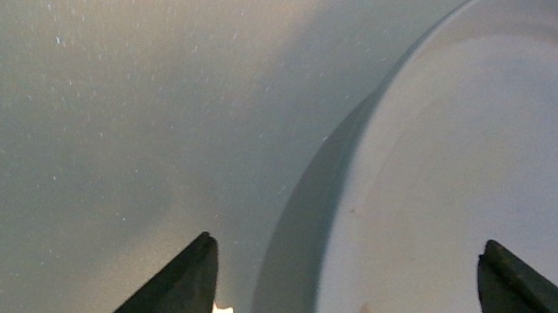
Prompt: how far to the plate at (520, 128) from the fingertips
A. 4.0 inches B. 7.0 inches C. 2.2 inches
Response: A

